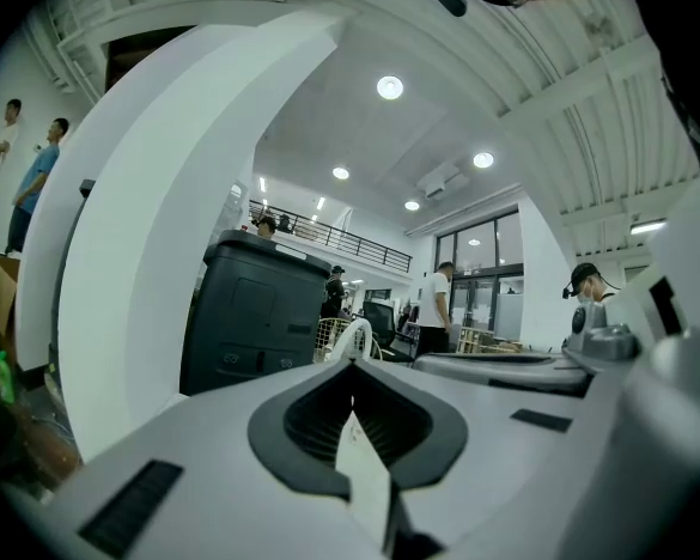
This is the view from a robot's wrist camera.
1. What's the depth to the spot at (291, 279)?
28.8 in
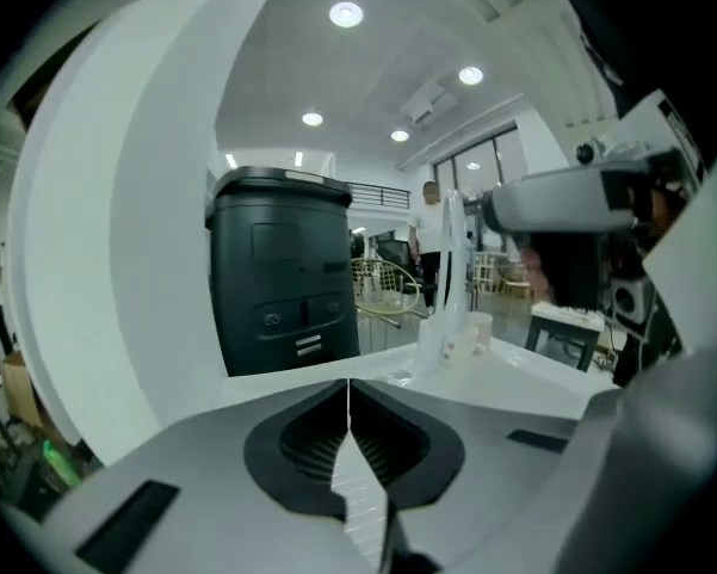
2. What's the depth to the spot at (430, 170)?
221.0 in
